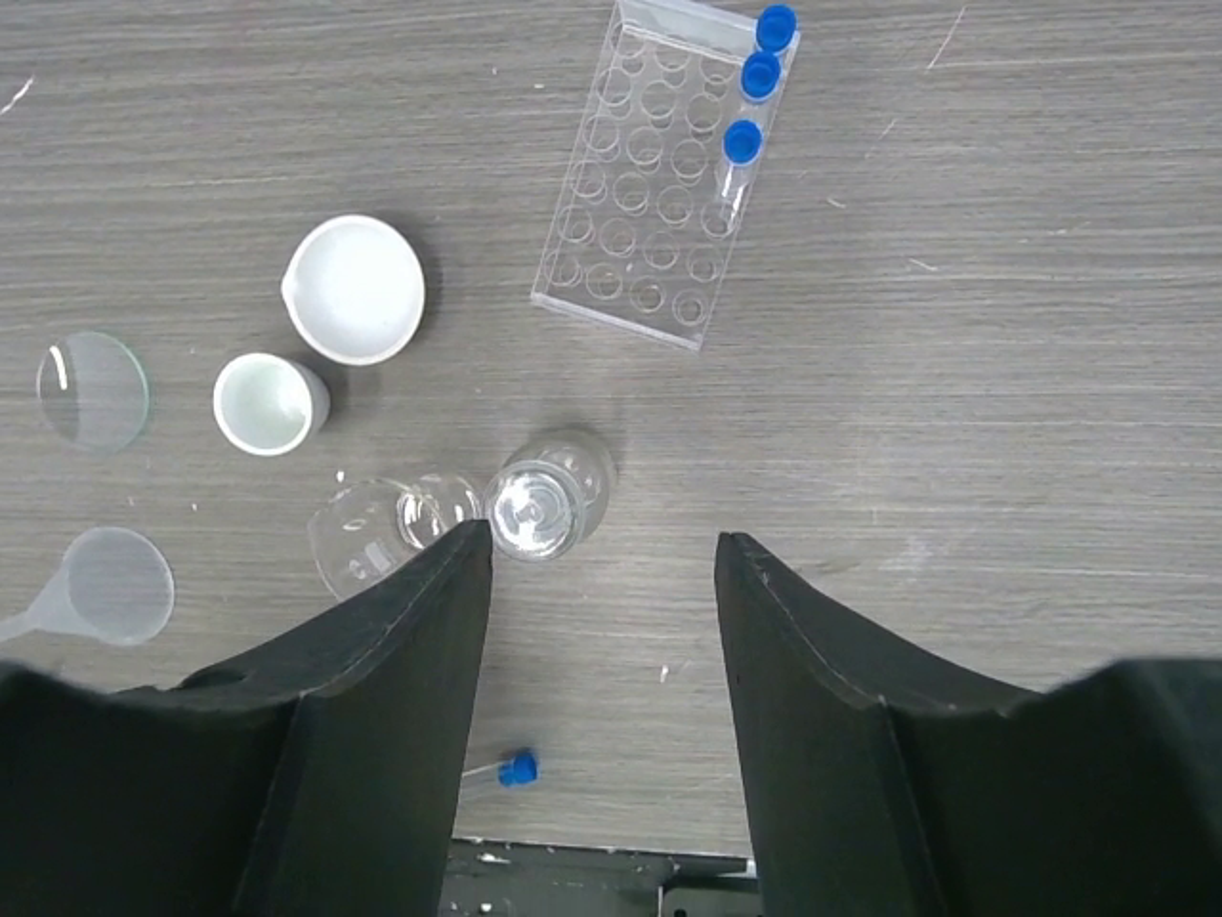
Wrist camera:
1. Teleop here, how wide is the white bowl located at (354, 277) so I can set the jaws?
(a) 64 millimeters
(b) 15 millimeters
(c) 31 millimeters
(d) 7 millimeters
a
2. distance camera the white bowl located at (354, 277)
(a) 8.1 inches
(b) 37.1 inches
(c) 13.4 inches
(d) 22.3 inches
c
